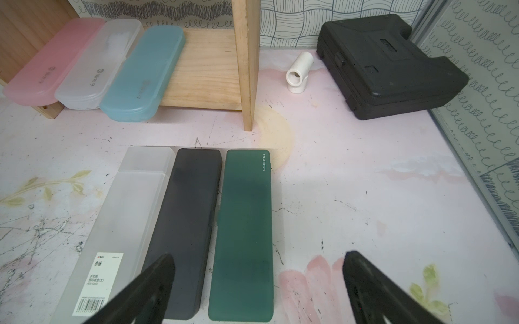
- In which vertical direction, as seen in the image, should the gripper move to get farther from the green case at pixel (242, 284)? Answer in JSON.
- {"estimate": "up"}
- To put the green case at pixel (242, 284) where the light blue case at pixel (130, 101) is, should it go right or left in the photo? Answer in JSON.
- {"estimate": "left"}
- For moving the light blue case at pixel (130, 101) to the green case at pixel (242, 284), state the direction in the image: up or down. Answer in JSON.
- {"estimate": "down"}
